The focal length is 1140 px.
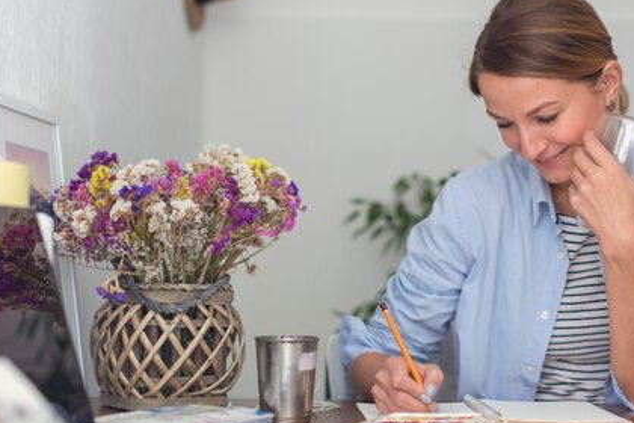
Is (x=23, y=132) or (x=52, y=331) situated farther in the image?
(x=23, y=132)

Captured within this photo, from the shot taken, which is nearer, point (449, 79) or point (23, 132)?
point (23, 132)

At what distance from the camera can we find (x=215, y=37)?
343 cm

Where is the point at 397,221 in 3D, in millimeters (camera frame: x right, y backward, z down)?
(237, -3327, 29)

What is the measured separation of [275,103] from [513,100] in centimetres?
169

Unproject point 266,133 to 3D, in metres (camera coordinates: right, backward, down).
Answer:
(-0.15, -3.43, -0.23)

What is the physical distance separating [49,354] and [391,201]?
231cm

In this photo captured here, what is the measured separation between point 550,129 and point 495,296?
1.07ft

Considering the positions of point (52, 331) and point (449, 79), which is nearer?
point (52, 331)

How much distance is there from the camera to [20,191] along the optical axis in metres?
1.19

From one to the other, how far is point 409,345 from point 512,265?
23cm

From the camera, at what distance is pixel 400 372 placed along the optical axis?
1571mm

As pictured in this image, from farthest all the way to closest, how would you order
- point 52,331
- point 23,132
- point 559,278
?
1. point 559,278
2. point 23,132
3. point 52,331

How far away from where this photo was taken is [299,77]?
3424 millimetres

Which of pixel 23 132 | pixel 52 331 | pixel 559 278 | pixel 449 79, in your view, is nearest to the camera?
pixel 52 331

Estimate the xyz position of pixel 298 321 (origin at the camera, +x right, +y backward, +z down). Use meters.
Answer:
(-0.06, -3.39, 0.33)

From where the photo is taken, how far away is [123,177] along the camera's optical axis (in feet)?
4.86

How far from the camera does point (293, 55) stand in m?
3.42

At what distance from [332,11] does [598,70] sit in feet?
5.47

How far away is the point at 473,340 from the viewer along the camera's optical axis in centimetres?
196

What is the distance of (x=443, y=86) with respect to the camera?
3396 mm

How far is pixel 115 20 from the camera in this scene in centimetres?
234

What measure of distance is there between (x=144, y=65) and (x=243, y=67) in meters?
0.80
